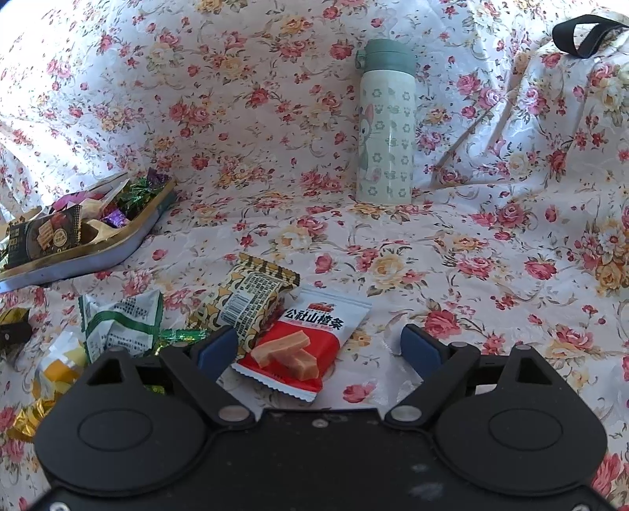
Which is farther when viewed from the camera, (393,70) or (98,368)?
(393,70)

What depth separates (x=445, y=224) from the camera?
24.7 cm

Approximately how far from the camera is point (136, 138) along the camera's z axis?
0.33 metres

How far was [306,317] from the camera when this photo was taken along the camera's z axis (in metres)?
0.16

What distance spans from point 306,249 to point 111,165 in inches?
14.88

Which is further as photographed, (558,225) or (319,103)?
(319,103)

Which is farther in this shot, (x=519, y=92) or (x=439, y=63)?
(x=439, y=63)

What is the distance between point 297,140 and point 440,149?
0.18 metres

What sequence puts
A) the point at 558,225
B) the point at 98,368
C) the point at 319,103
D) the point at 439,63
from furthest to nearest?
the point at 319,103 > the point at 439,63 > the point at 558,225 > the point at 98,368

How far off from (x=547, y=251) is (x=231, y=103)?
368 mm

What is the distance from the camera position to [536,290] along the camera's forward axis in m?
0.17

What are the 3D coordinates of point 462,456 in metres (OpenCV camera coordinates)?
(0.026, 0.036, 0.040)

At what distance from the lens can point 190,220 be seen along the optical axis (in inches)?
11.68

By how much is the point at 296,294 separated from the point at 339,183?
0.22 metres

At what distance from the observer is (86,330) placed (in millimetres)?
134

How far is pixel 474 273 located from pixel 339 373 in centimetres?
12.4

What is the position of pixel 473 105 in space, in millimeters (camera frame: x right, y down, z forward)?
(165, -166, 256)

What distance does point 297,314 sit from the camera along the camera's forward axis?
165mm

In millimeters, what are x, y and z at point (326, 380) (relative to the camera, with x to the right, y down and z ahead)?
(2, 60, 136)

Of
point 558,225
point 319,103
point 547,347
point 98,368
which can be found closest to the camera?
point 98,368

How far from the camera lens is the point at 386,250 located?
8.62 inches

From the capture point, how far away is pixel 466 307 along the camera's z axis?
0.545ft

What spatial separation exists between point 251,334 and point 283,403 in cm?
4.2
